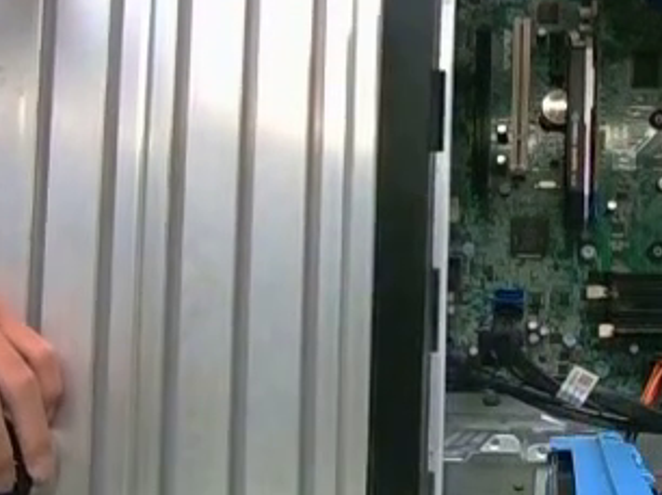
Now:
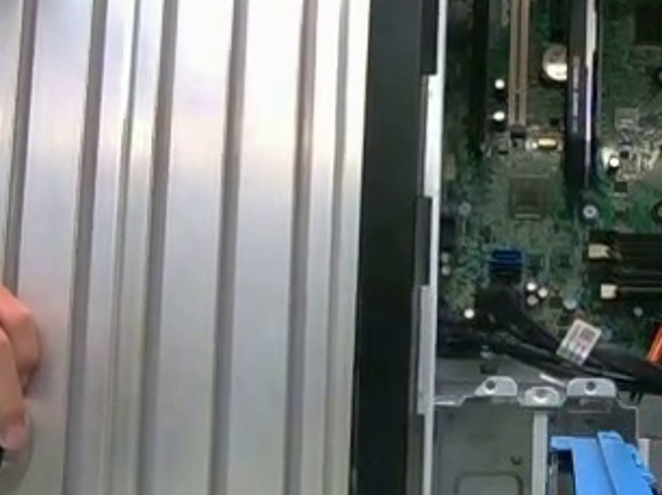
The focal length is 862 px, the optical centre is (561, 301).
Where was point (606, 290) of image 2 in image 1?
[604, 330]
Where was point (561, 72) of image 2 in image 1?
[561, 116]
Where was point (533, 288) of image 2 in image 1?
[534, 326]
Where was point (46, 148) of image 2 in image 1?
[66, 184]
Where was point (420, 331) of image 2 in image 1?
[429, 394]
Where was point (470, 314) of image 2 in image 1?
[474, 351]
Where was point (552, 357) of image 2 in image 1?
[553, 399]
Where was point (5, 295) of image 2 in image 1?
[30, 333]
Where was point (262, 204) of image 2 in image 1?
[274, 240]
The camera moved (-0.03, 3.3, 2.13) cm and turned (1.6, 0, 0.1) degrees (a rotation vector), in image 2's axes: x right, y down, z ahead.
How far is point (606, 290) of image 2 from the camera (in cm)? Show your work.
Match in image 1: (604, 330)
Lens distortion: small
With the camera's turn undone = (604, 330) rotated by (-1.6, 0, -0.1) degrees = (604, 354)
Parallax in y = 354 - 290 = 64 px
Pixels from centre = 354 - 301 = 53 px
Depth = (focal length × move down - pixels from centre × move ahead) / parallax = (862 × 3.3 - 53 × 2.13) / 64 = (2844.6 - 112.89) / 64 = 2731.71 / 64 = 42.7 cm
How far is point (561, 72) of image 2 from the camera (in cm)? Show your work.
Match in image 1: (561, 116)
Lens distortion: small
With the camera's turn undone = (561, 116) rotated by (-1.6, 0, -0.1) degrees = (561, 141)
Parallax in y = 141 - 72 = 69 px
Pixels from centre = 141 - 301 = -160 px
Depth = (focal length × move down - pixels from centre × move ahead) / parallax = (862 × 3.3 - (-160) × 2.13) / 69 = (2844.6 - (-340.8)) / 69 = 3185.4 / 69 = 46.2 cm
